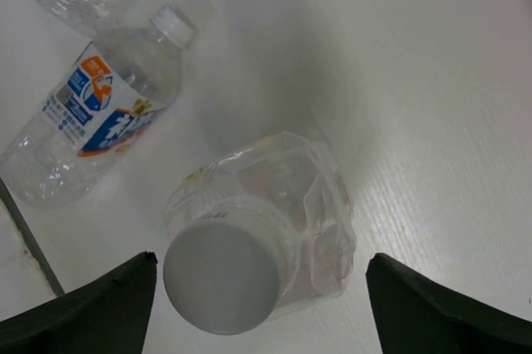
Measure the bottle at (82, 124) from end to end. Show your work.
Actual span ~ 19.3 cm
Endpoints: (17, 194), (181, 19)
Apparent span = sqrt((181 - 17)**2 + (194 - 19)**2) = 240 px
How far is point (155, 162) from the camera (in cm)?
36.1
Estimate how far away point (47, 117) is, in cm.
30.1
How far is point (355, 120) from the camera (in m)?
0.33
